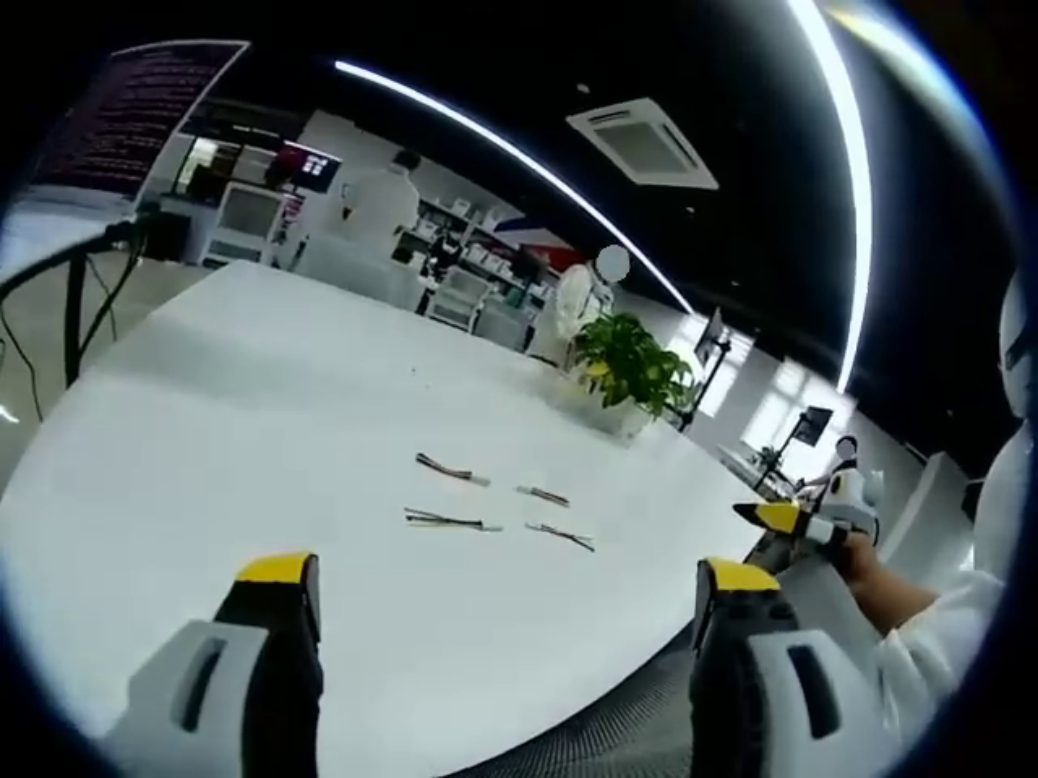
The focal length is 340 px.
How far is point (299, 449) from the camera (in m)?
0.270
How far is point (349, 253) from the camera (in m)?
1.000
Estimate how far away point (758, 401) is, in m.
4.469
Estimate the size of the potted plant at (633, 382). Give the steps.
Actual size ≈ 32.2 cm
Opposite edges: (601, 318), (652, 419)
Apparent size = √((652 − 601)² + (419 − 318)²) = 113 px
